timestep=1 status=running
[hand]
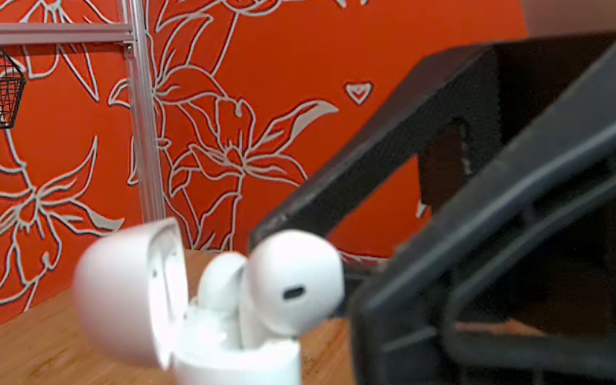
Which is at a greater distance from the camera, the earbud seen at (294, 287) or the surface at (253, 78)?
surface at (253, 78)
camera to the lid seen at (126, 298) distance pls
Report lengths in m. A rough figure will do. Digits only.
0.08
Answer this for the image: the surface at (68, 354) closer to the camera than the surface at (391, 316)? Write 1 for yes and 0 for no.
0
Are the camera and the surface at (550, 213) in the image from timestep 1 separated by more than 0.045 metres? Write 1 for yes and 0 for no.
1
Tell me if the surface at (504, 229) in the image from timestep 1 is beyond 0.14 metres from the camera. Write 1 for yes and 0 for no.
0
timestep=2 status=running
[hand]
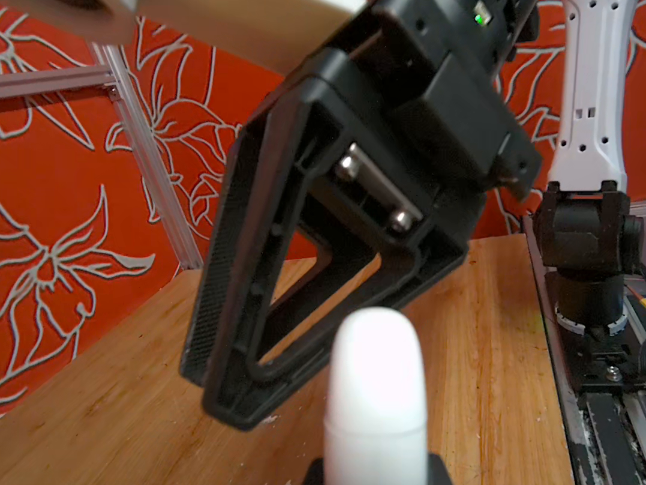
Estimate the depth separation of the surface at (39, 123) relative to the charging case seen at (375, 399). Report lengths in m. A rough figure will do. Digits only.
0.66
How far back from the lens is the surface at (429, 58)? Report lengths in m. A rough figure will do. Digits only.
0.09
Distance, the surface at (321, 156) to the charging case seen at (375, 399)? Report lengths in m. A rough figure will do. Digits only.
0.06
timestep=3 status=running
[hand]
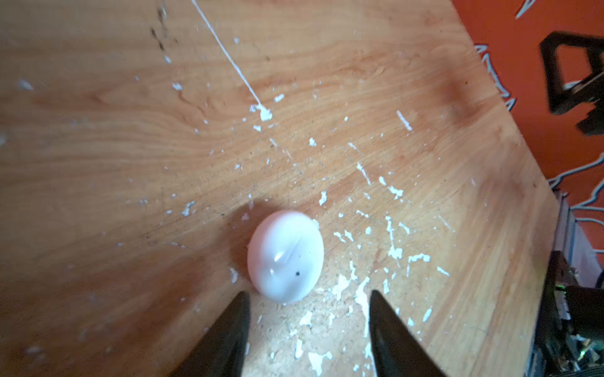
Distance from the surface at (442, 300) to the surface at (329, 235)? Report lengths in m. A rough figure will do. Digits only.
0.14
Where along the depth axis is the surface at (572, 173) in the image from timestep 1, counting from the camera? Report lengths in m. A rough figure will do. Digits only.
0.08
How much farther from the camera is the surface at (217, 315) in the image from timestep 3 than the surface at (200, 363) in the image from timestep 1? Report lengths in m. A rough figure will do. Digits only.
0.04
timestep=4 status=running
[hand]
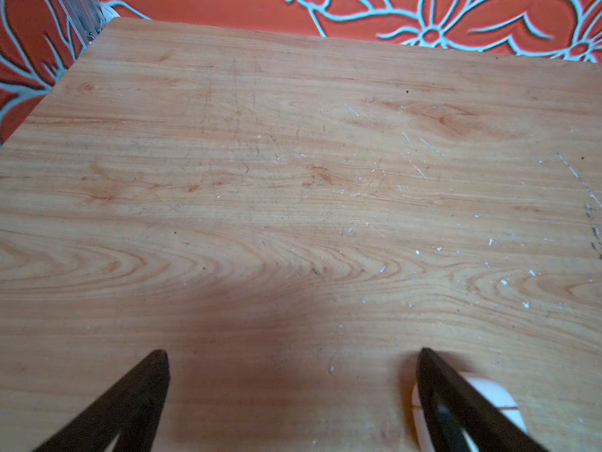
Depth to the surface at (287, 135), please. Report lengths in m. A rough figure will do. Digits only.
0.25
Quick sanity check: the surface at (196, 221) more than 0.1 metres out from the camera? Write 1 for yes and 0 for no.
1
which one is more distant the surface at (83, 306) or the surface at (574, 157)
surface at (574, 157)
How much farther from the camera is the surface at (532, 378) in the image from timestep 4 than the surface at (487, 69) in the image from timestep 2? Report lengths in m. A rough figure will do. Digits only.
0.03
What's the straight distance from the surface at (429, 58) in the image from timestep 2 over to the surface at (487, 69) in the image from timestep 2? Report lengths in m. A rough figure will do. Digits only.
0.06
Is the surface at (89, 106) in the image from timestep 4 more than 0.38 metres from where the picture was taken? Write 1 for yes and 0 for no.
0
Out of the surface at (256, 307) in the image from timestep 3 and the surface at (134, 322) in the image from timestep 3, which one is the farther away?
surface at (256, 307) in the image from timestep 3
